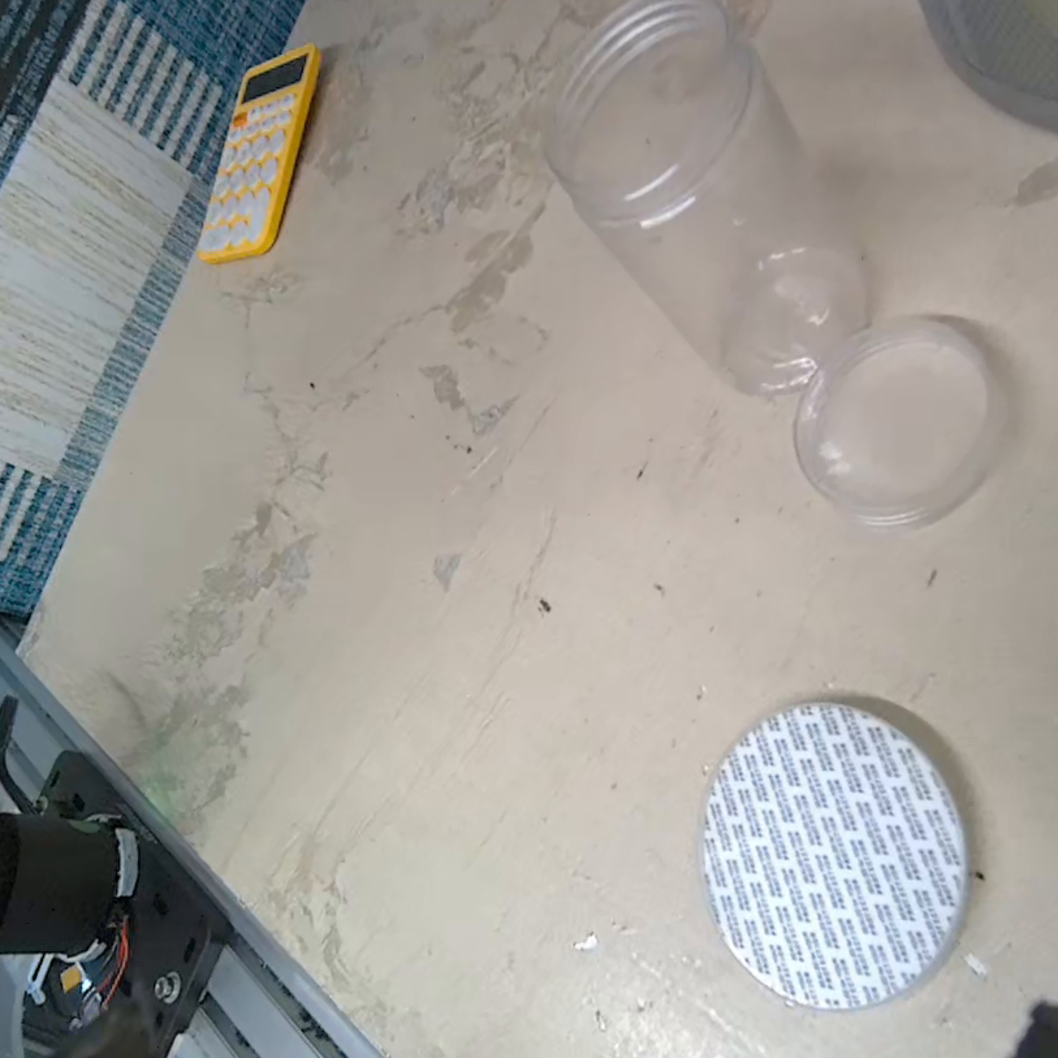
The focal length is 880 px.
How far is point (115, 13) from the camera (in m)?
0.64
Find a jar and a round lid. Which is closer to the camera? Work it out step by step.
Jar: pixel (692, 210), depth ≈ 24.6 cm
Round lid: pixel (830, 812), depth ≈ 27.7 cm
Comparison: 24.6 < 27.7
Answer: jar
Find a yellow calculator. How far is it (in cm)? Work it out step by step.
Location: (250, 194)
Edges: (233, 260), (283, 55)
Apparent size = √((283 - 233)² + (260 - 55)²) = 211 px
Actual size ≈ 14.3 cm
Depth = focal length × actual size / apparent size = 880 × 14.3 / 211 = 59.6 cm
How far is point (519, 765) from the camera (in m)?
0.35
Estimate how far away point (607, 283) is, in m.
0.40
